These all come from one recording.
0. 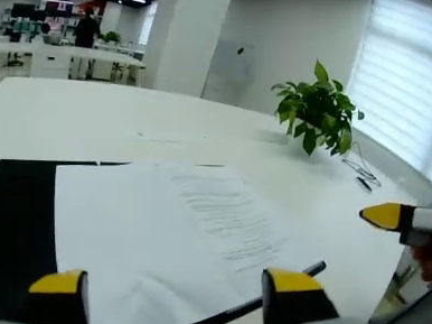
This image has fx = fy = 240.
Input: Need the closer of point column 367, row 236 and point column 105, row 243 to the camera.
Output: point column 105, row 243
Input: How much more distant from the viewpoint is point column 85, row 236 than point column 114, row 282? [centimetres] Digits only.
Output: 4
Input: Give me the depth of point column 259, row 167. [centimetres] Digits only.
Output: 63
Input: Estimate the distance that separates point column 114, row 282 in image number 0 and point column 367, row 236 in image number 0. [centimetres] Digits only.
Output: 59
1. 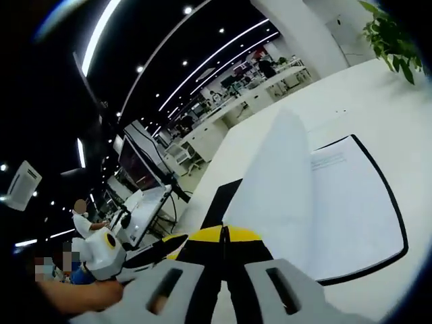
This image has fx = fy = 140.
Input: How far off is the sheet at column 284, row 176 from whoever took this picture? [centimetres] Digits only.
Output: 33
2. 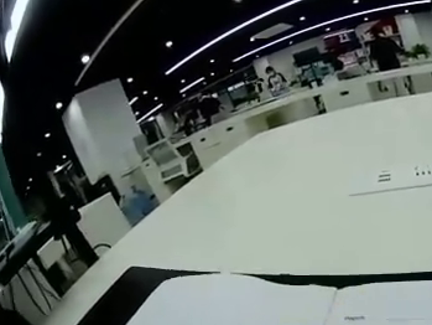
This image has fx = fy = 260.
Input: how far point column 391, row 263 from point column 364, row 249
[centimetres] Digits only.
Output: 3
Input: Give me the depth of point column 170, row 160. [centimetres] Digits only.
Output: 322
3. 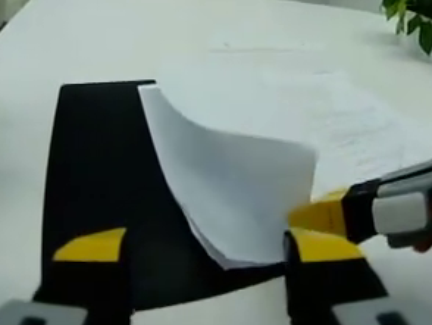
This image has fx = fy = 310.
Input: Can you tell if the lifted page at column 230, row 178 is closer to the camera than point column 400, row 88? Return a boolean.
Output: true
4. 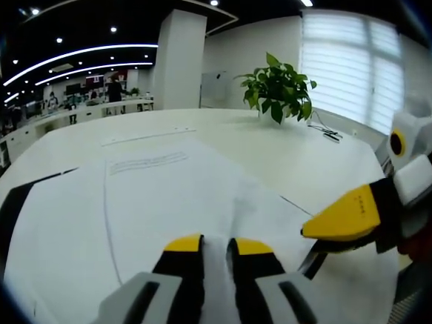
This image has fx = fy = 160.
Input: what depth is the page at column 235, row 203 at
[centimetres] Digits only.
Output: 16
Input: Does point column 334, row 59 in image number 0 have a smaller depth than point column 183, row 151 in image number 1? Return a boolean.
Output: true
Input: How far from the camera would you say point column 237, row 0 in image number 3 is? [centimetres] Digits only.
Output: 99
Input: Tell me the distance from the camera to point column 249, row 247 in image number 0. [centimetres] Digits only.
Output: 31
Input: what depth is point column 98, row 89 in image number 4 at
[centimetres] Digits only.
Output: 337
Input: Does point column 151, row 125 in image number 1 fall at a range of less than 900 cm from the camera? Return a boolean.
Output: true
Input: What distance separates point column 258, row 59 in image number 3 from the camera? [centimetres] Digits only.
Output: 54
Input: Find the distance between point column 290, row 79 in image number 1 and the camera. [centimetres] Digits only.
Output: 367
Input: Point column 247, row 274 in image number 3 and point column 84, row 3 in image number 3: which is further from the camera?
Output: point column 84, row 3 in image number 3
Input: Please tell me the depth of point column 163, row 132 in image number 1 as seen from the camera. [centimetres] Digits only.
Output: 536
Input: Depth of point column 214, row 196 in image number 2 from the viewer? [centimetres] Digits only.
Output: 45
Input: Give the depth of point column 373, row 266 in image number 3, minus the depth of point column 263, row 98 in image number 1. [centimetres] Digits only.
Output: -181
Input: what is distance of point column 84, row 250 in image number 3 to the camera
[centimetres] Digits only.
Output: 9
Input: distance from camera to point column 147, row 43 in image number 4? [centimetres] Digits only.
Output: 348
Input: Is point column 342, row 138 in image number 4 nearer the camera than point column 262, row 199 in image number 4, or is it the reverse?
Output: point column 262, row 199 in image number 4
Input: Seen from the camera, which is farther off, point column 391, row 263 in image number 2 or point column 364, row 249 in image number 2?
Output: point column 364, row 249 in image number 2
